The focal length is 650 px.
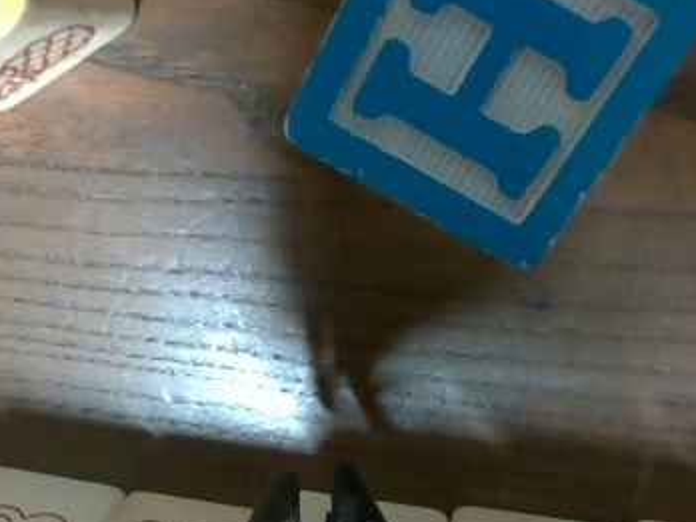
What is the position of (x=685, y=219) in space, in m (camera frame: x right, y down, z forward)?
(0.048, -0.006, 0.097)

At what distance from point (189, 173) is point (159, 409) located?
44 millimetres

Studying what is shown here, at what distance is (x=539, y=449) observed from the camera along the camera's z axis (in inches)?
4.33

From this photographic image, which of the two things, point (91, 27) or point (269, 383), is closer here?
point (91, 27)

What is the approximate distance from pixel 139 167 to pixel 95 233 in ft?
0.05

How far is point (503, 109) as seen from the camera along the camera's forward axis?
65 mm

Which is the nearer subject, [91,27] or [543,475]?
[91,27]

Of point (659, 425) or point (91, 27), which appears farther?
point (659, 425)

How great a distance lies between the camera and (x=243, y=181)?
0.10m

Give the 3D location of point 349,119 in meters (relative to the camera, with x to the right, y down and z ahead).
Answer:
(0.000, -0.014, 0.066)

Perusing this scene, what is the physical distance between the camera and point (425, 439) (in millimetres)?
111

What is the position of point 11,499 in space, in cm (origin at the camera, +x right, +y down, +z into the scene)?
(-6.2, 4.4, 11.3)

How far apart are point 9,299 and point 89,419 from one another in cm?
2.6

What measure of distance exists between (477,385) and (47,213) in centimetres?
7.6

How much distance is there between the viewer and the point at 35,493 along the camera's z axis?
115 mm

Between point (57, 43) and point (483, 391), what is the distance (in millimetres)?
81

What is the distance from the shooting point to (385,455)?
113 millimetres

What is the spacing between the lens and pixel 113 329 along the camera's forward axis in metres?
0.11

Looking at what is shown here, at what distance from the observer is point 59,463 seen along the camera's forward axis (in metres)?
0.12

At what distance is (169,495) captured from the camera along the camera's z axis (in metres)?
0.12
